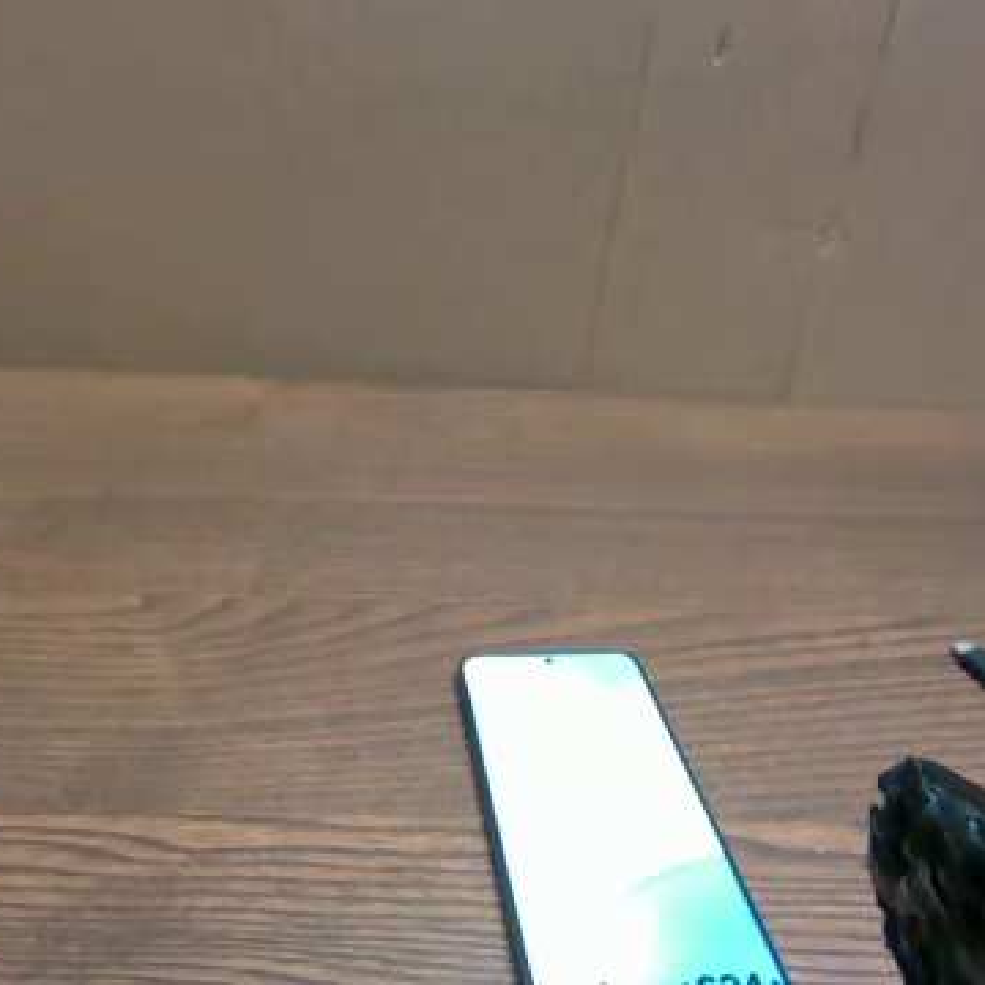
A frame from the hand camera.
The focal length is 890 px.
Pointing the fingers straight at the phone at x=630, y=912 calls for a shift of 71 millimeters right and 159 millimeters down.
In camera coordinates, the phone has a depth of 268 millimeters.
